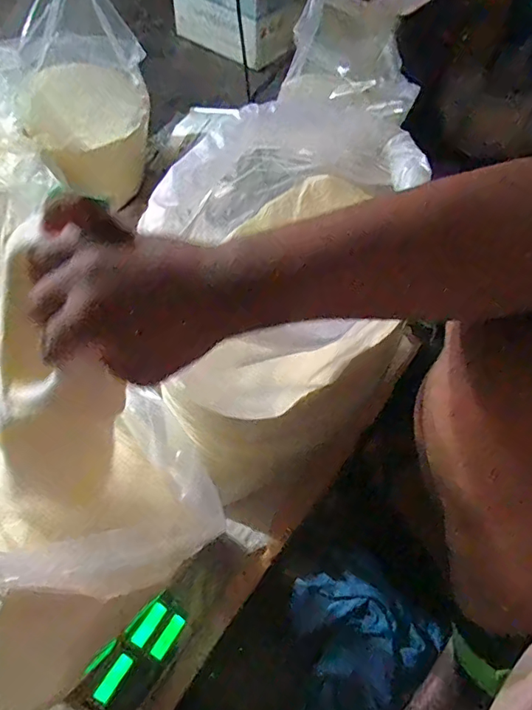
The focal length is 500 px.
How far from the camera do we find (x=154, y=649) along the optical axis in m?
0.63

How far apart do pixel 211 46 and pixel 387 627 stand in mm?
1540

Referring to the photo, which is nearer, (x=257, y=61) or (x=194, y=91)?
(x=257, y=61)

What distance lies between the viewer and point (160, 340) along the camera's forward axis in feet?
1.08

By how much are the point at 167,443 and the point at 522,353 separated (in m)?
0.33

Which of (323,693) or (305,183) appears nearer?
(323,693)

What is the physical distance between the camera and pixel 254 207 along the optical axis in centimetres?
77.1

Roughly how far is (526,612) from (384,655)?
31.9 cm

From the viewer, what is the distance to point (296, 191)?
2.477 ft

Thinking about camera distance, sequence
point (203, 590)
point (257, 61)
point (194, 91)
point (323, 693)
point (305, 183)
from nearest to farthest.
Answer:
point (323, 693) → point (203, 590) → point (305, 183) → point (257, 61) → point (194, 91)

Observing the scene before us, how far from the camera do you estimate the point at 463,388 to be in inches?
14.81

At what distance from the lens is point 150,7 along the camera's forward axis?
1.53 metres

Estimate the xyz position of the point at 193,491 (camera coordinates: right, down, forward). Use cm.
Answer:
(-6.6, 12.6, 44.9)

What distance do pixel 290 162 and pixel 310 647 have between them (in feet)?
2.18

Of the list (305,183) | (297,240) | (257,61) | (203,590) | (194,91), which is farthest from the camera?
(194,91)

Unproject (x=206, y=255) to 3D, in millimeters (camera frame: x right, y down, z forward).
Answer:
(-40, -65, 337)

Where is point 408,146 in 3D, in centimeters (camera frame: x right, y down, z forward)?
(17.6, -25.5, 63.2)

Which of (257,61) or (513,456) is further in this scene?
(257,61)

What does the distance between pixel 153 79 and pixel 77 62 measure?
2.343 feet

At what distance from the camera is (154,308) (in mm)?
327

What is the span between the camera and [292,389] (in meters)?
0.55

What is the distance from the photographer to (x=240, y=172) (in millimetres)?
736

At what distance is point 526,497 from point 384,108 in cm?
72.9
